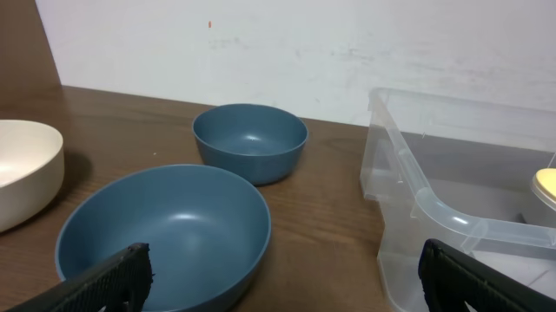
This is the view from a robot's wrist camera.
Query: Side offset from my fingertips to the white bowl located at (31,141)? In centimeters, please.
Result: left: 30.8 centimeters
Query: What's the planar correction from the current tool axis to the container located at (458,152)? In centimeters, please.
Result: right: 26.7 centimeters, down: 10.6 centimeters
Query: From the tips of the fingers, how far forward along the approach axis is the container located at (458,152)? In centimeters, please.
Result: about 31.0 centimeters
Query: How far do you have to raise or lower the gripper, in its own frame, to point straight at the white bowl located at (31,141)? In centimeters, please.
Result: down: 6.4 centimeters
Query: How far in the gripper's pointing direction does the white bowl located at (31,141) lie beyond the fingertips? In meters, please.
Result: about 0.247 meters
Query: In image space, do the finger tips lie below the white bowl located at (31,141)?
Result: yes
